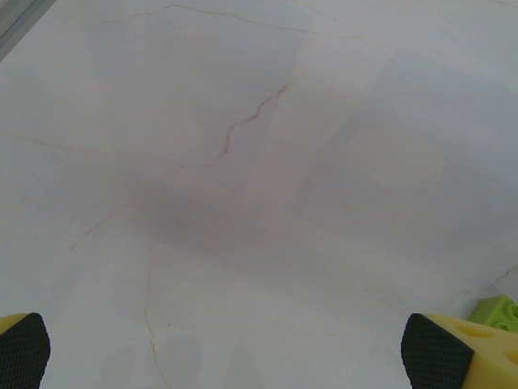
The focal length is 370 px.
TCP to the lime brick at [494, 310] along tool axis (inches) = 3.9
the lime brick at [494, 310] sideways distance from gripper (inches) = right 6.4
